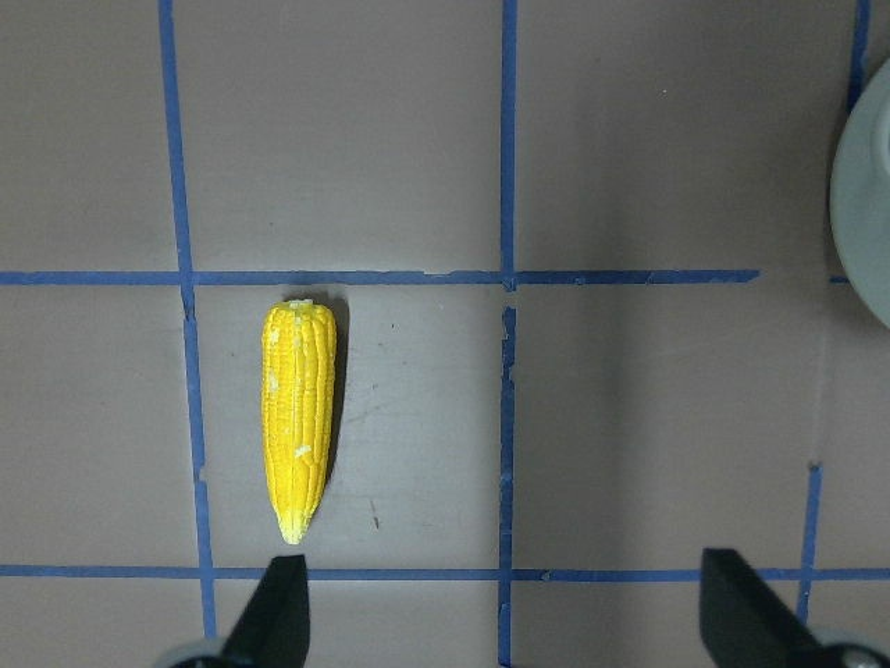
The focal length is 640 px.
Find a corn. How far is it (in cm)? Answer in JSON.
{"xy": [301, 327], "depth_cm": 43.7}
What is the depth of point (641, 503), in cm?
50.4
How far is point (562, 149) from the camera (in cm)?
45.7
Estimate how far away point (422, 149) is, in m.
0.46
